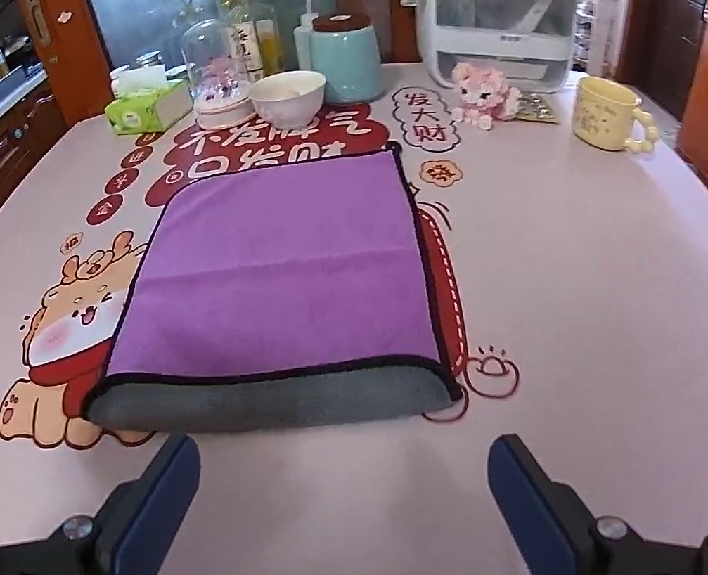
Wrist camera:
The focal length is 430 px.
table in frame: yes
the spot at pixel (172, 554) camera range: 22.9 cm
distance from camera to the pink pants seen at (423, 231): not in frame
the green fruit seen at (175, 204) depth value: not in frame
